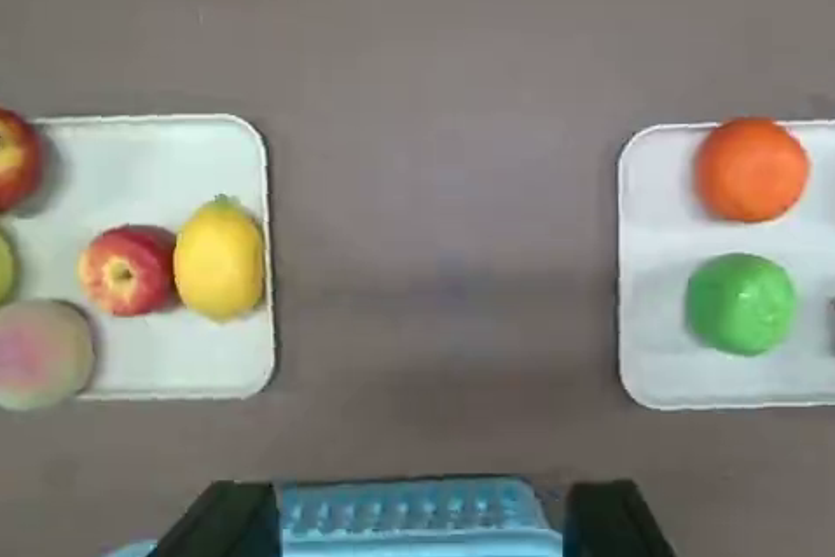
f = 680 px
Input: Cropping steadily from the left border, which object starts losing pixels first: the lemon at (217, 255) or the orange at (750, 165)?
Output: the lemon
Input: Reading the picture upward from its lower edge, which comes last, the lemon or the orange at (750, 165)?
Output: the orange
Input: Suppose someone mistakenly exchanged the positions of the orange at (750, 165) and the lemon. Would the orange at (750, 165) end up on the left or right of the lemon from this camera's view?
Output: left
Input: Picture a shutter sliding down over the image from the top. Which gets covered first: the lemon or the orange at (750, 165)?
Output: the orange
